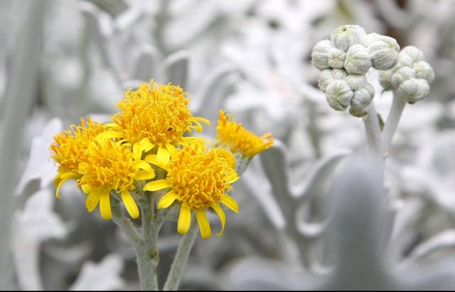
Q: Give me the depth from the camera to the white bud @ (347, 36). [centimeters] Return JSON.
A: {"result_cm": 15.6}
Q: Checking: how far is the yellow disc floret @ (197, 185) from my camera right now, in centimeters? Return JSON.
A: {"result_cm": 15.2}
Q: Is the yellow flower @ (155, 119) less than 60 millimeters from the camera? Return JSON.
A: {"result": false}
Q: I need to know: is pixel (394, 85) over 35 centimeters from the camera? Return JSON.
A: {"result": false}
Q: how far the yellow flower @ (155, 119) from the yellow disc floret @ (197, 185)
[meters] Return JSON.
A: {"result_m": 0.011}
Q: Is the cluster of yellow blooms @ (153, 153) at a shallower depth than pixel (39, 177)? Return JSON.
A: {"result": true}
